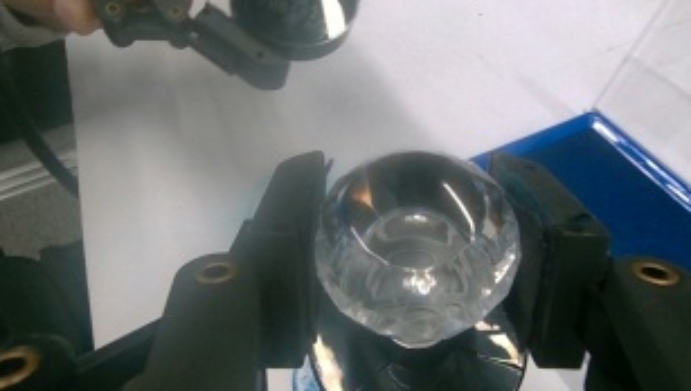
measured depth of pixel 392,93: 30.9 centimetres
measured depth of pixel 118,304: 22.8 centimetres
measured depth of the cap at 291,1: 19.9 centimetres
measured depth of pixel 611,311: 6.7 centimetres
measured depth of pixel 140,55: 35.7 centimetres
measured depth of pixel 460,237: 7.7 centimetres
